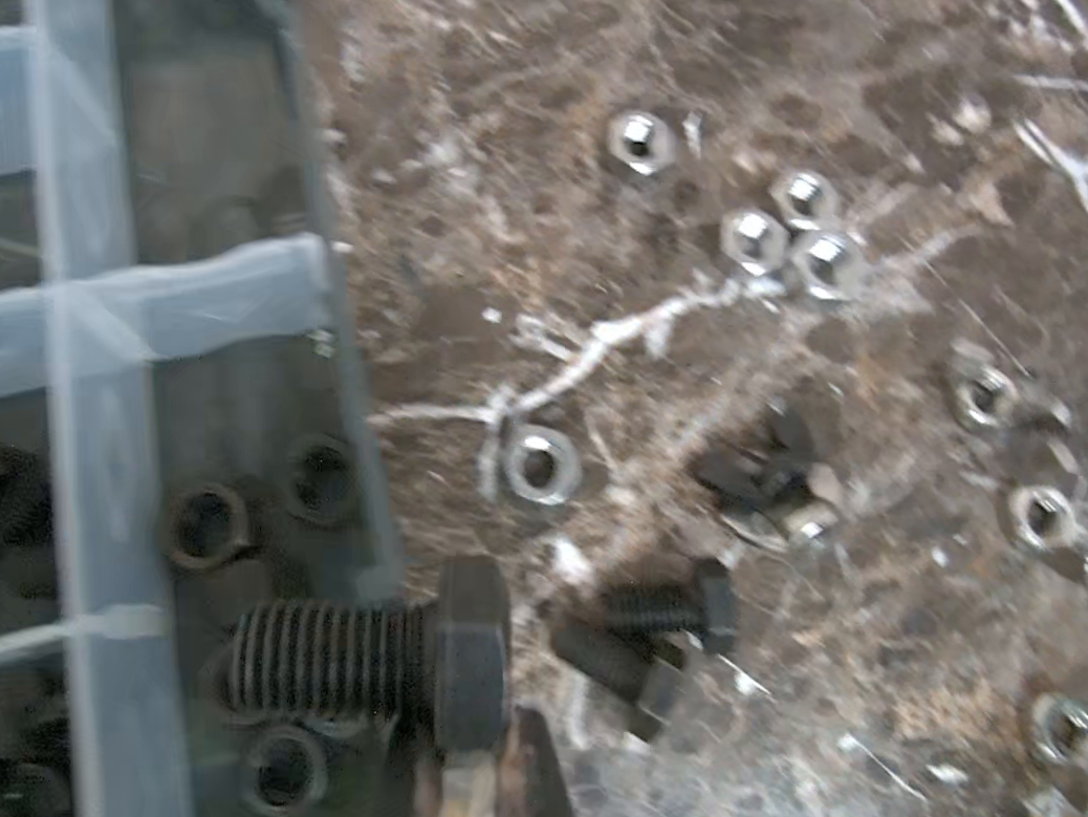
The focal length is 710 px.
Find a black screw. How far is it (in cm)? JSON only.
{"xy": [699, 605], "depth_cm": 19.1}
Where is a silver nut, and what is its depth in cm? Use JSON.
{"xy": [644, 142], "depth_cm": 25.1}
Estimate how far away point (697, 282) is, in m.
0.241
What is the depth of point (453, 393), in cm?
22.5
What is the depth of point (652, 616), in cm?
19.5
